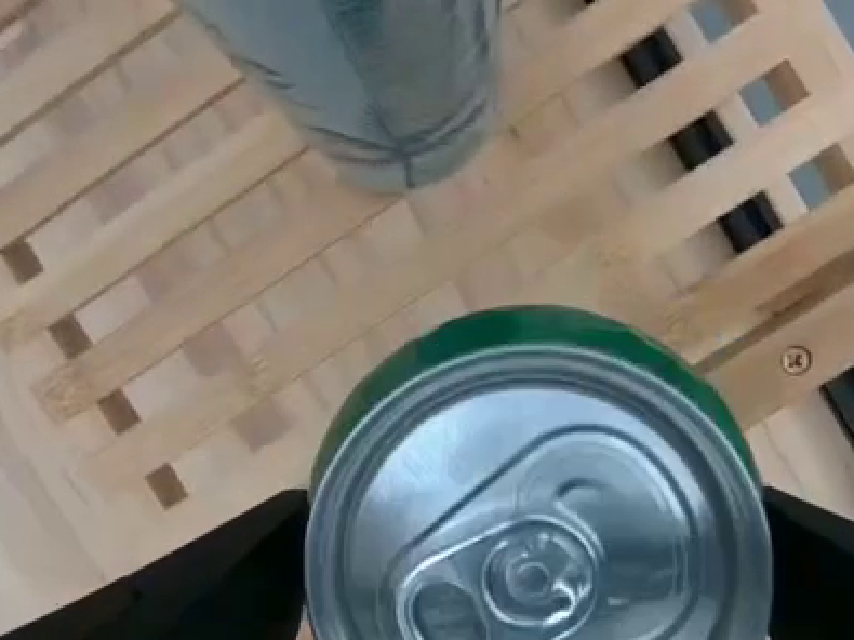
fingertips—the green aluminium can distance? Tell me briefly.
About 2.5 cm straight-line.
